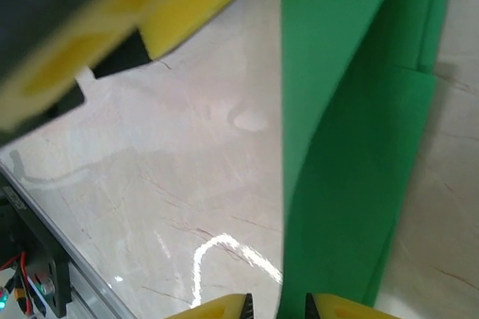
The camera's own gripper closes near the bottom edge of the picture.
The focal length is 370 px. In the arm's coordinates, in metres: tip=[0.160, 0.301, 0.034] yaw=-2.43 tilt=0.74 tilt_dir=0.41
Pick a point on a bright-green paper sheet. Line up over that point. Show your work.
Bright-green paper sheet: at (364, 6)
Spot straight below the gripper: (324, 278)
Error right in the picture: about 0.007 m
Error up in the picture: about 0.073 m
Picture right, in the arm's axes = (cos(yaw), sin(yaw)) = (cos(-2.43), sin(-2.43)) = (-0.757, -0.653)
Picture up, in the arm's axes = (-sin(yaw), cos(yaw)) = (0.653, -0.757)
Move = error right * picture right + error up * picture up = 0.007 * (-0.757, -0.653) + 0.073 * (0.653, -0.757) = (0.042, -0.060) m
New position = tip + move = (0.160, 0.301) + (0.042, -0.060) = (0.202, 0.241) m
Length of the move = sqrt(0.042^2 + (-0.060)^2) = 0.073 m
Already lined up (within 0.02 m)? 0.073 >= 0.02, so no
